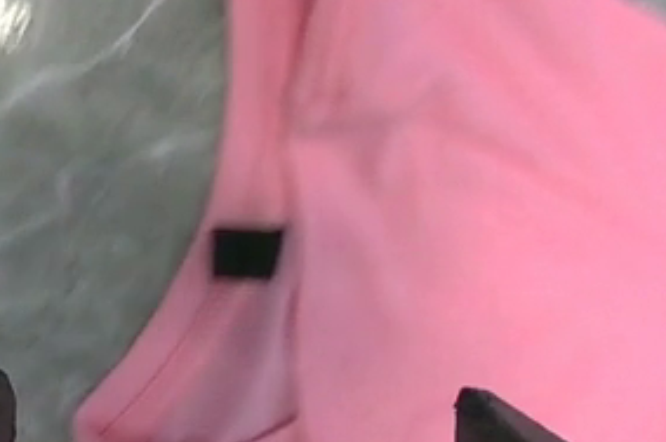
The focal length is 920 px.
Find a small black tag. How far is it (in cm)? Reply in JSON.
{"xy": [248, 252], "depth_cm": 26.7}
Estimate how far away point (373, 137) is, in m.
0.279
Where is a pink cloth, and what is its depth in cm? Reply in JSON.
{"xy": [544, 205], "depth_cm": 29.6}
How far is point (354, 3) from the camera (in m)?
0.250
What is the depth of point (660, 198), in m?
0.311
